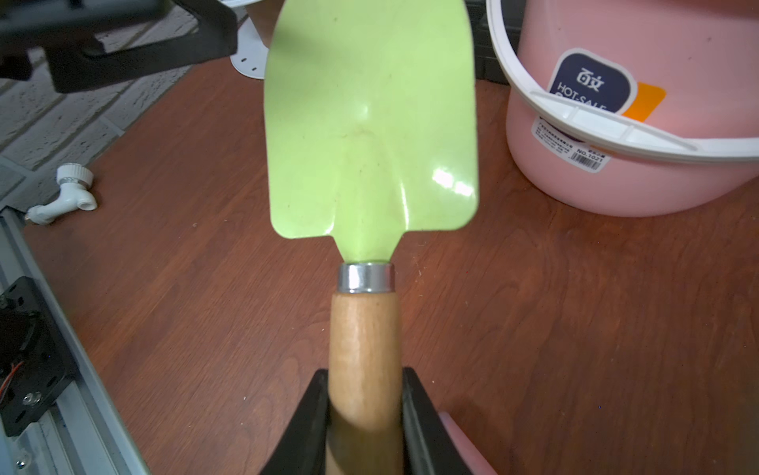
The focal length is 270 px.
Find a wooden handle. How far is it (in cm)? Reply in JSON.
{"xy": [365, 432], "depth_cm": 6.3}
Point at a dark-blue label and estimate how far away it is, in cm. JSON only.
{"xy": [589, 81], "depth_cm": 14.4}
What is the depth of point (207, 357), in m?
0.26
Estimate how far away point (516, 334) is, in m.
0.20
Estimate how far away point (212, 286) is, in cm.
29.0
